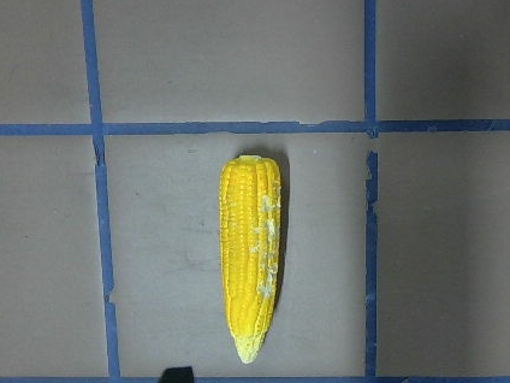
- the corn_width: 47 millimetres
- the corn long side: 182 millimetres
- depth of the corn: 448 millimetres
